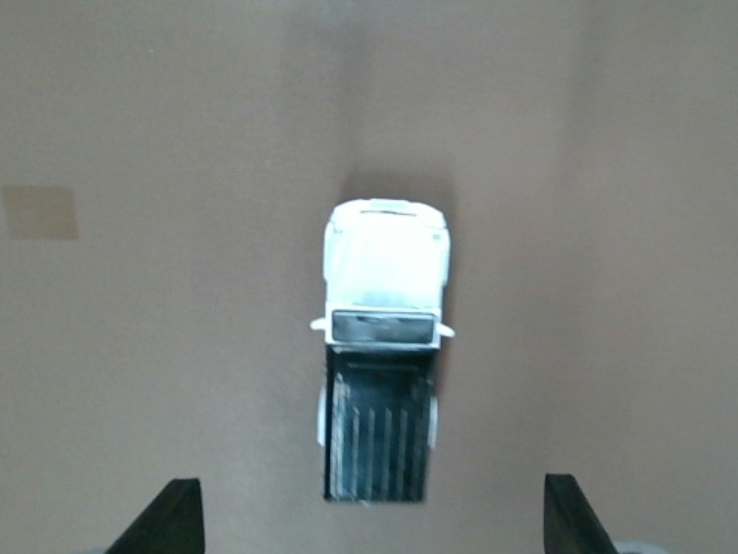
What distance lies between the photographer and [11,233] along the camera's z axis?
0.852 feet

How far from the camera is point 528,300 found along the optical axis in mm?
262

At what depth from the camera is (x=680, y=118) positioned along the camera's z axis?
0.237 m

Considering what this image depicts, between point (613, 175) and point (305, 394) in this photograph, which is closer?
point (613, 175)

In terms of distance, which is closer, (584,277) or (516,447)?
(584,277)

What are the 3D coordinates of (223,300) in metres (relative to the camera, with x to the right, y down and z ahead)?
(-0.065, 0.011, 0.266)

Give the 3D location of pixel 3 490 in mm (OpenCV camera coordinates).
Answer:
(-178, 104, 296)

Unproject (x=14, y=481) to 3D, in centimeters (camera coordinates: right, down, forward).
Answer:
(-17.2, 10.0, 29.4)

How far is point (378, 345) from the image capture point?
230 mm

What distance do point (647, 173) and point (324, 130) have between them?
141 mm

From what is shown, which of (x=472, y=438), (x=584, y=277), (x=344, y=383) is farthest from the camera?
(x=472, y=438)

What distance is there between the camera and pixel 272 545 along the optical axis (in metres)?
0.302

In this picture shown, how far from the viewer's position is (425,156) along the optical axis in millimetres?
246

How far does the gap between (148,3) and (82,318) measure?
0.138 metres

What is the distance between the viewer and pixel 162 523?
0.433 feet

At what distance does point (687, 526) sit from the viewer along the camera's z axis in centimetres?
29.5

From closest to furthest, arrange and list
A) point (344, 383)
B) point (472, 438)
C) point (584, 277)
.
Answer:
point (344, 383)
point (584, 277)
point (472, 438)

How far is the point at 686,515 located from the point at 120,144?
0.329m

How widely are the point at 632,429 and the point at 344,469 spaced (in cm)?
14.7

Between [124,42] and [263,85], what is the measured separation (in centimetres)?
5.7

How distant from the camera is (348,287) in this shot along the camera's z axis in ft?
0.782

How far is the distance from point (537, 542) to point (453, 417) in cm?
8.8

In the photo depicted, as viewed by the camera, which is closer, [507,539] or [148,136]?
[148,136]
